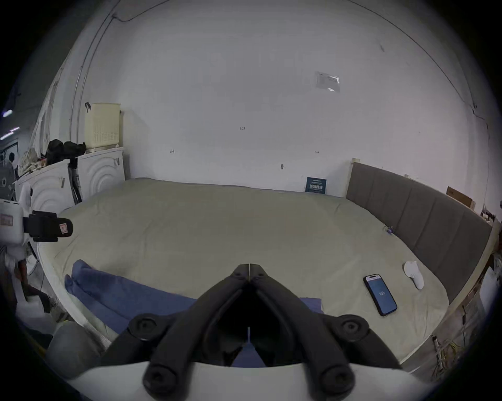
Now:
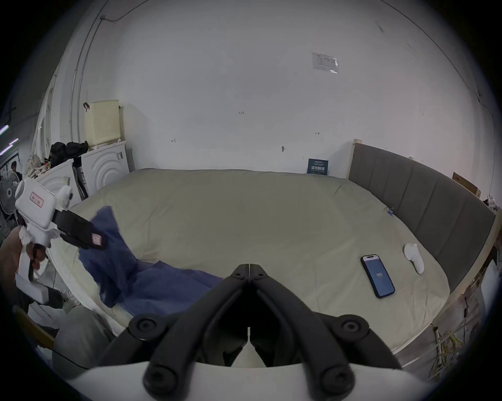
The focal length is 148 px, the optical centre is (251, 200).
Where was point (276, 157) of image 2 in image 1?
[275, 175]
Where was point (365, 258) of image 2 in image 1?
[367, 278]
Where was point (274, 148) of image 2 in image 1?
[273, 166]
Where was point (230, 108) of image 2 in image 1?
[232, 123]
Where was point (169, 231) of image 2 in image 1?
[167, 248]
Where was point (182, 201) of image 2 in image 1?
[180, 216]
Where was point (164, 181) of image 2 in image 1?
[161, 193]
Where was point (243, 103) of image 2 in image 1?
[245, 118]
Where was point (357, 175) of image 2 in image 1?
[354, 194]
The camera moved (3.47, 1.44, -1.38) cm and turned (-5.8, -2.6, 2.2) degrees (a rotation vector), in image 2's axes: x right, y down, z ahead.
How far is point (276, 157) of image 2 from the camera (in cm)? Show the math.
Match in image 1: (275, 175)
Lens distortion: small
Corrected for the turn = (275, 175) rotated by (5.8, 2.6, -2.2) degrees = (281, 158)
Shift in x = 281 - 276 = 5 px, too small to triangulate
Depth by eye ≈ 117.7 cm
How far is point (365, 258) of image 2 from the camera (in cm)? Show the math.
Match in image 1: (367, 278)
Lens distortion: too large to triangulate
Depth by eye ≈ 34.6 cm
